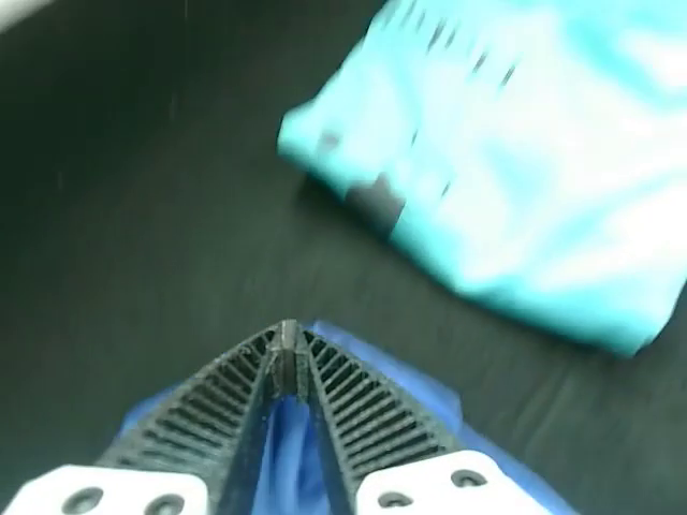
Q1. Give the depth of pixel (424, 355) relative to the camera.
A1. It's 0.201 metres away.

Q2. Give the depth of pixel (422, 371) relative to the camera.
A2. It's 0.198 metres away.

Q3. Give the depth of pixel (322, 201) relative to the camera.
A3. It's 0.247 metres away.

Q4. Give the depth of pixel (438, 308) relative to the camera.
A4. It's 0.209 metres away.

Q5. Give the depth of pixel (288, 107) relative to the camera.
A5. It's 0.282 metres away.

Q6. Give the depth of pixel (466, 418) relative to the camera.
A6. It's 0.187 metres away.

